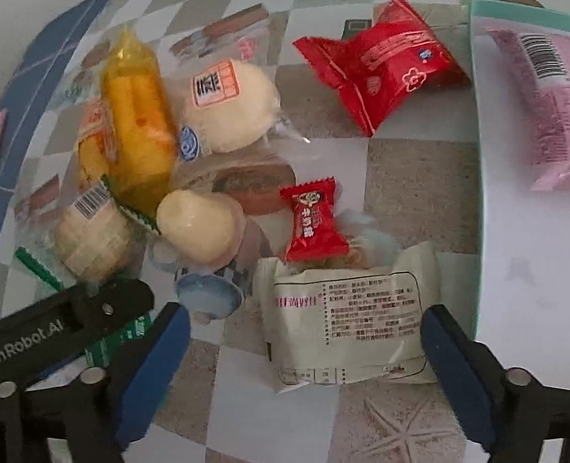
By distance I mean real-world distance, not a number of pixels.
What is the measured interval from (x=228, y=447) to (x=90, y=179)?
0.627 ft

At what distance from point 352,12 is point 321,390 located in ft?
0.82

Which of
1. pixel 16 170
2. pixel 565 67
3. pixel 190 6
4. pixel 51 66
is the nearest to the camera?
pixel 565 67

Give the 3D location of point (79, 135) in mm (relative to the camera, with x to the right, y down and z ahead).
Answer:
(-155, -69, 213)

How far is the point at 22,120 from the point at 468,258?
0.53m

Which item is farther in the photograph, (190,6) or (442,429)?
(190,6)

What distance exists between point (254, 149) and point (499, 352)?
0.562 ft

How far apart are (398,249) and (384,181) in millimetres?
37

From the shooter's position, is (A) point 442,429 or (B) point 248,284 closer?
(A) point 442,429

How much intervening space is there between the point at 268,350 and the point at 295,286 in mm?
38

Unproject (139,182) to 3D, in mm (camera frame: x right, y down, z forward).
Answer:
(-82, -27, 177)

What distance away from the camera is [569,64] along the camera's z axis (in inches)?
4.39

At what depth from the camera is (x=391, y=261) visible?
15.9cm

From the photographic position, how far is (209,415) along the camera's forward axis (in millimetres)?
165

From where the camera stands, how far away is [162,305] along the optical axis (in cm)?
19.4

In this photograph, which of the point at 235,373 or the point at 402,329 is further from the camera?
the point at 235,373

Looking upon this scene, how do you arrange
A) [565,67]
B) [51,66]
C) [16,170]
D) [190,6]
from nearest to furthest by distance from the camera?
[565,67] < [190,6] < [16,170] < [51,66]

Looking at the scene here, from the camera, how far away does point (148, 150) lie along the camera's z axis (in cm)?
16.9

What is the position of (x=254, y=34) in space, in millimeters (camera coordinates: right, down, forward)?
(-26, -156, 235)

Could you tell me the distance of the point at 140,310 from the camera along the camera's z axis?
0.513 ft

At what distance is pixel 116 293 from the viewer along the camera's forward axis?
0.15m

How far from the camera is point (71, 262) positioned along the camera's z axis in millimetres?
170

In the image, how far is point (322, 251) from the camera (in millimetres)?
157
